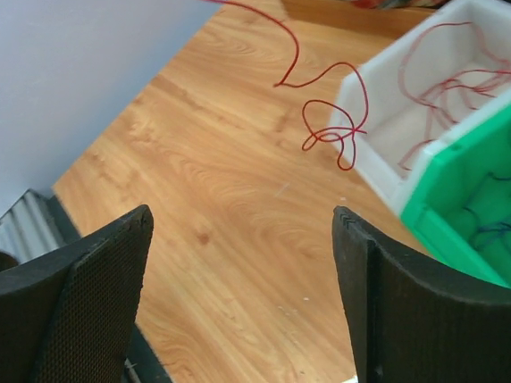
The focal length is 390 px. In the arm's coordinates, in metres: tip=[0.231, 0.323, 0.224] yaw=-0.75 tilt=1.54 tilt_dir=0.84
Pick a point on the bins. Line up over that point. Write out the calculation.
Bins: at (439, 203)
Going straight down, the gripper lands at: (370, 343)
Offset right in the image ≈ 0.077 m
Offset up in the image ≈ 0.084 m
Image right, in the arm's axes = (cos(yaw), sin(yaw)) = (cos(-0.75), sin(-0.75)) = (0.732, -0.682)
Image up, in the arm's axes = (-sin(yaw), cos(yaw)) = (0.682, 0.732)
Move = offset right × image right + offset up × image up = 0.077 × (0.732, -0.682) + 0.084 × (0.682, 0.732) = (0.114, 0.009) m
Goal = tip + move = (0.231, 0.323) + (0.114, 0.009) = (0.345, 0.332) m
Distance to move = √(0.114² + 0.009²) = 0.114 m
Already lined up (within 0.02 m)? 0.114 ≥ 0.02, so no
